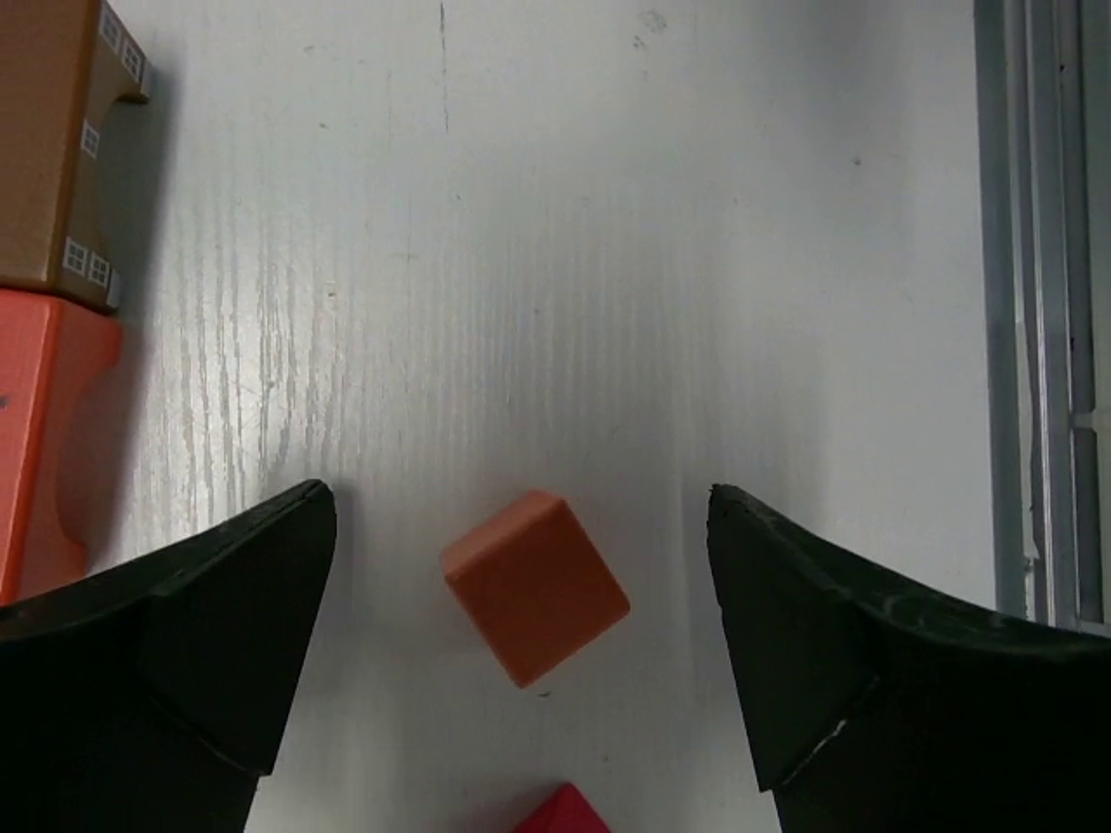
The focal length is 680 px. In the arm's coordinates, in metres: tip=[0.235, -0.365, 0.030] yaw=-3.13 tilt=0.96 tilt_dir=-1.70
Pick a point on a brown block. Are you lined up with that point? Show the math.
Brown block: pixel (530, 580)
Where the gripper would land, going straight down: (515, 498)
Gap right in the image ≈ 0.001 m
Gap up in the image ≈ -0.017 m
Image right, in the arm's axes = (cos(yaw), sin(yaw)) = (cos(-3.13), sin(-3.13)) = (-1.000, -0.012)
Image up, in the arm's axes = (-sin(yaw), cos(yaw)) = (0.012, -1.000)
Move = gap right × image right + gap up × image up = 0.001 × (-1.000, -0.012) + (-0.017) × (0.012, -1.000) = (-0.001, 0.017) m
Goal = tip + move = (0.235, -0.365) + (-0.001, 0.017) = (0.234, -0.348) m
Distance to move = √((-0.001)² + 0.017²) = 0.017 m
Lined up (within 0.02 m)? 0.017 < 0.02, so yes
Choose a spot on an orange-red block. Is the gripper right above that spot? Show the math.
Orange-red block: pixel (56, 346)
Where the gripper would land, going straight down: (515, 498)
Gap right in the image ≈ -0.089 m
Gap up in the image ≈ 0.029 m
Image right, in the arm's axes = (cos(yaw), sin(yaw)) = (cos(-3.13), sin(-3.13)) = (-1.000, -0.012)
Image up, in the arm's axes = (-sin(yaw), cos(yaw)) = (0.012, -1.000)
Move = gap right × image right + gap up × image up = -0.089 × (-1.000, -0.012) + 0.029 × (0.012, -1.000) = (0.089, -0.028) m
Goal = tip + move = (0.235, -0.365) + (0.089, -0.028) = (0.324, -0.393) m
Distance to move = √(0.089² + (-0.028)²) = 0.093 m
Lined up (within 0.02 m)? 0.093 ≥ 0.02, so no
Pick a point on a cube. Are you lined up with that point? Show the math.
Cube: pixel (565, 806)
Where the gripper would land, going straight down: (515, 498)
Gap right in the image ≈ 0.014 m
Gap up in the image ≈ -0.076 m
Image right, in the arm's axes = (cos(yaw), sin(yaw)) = (cos(-3.13), sin(-3.13)) = (-1.000, -0.012)
Image up, in the arm's axes = (-sin(yaw), cos(yaw)) = (0.012, -1.000)
Move = gap right × image right + gap up × image up = 0.014 × (-1.000, -0.012) + (-0.076) × (0.012, -1.000) = (-0.015, 0.076) m
Goal = tip + move = (0.235, -0.365) + (-0.015, 0.076) = (0.220, -0.289) m
Distance to move = √((-0.015)² + 0.076²) = 0.077 m
Lined up (within 0.02 m)? 0.077 ≥ 0.02, so no
